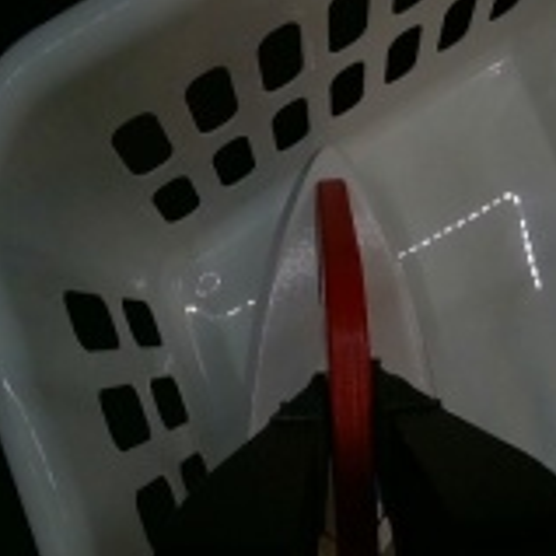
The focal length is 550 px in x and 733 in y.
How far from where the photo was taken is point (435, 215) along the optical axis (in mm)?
256

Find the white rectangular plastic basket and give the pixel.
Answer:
(89, 75)

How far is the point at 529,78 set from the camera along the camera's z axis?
25.8 cm

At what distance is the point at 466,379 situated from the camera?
0.247 meters

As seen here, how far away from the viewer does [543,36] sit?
26.0 cm

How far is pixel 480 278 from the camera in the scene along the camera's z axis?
0.252 meters

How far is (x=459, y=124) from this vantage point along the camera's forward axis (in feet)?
0.849

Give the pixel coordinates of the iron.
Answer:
(333, 250)

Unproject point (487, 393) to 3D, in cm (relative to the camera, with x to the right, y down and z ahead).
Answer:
(9.7, 4.0, 24.6)

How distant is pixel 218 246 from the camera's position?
255mm

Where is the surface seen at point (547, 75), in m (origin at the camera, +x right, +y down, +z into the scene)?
(0.131, -0.074, 0.258)

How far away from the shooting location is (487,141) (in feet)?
0.844
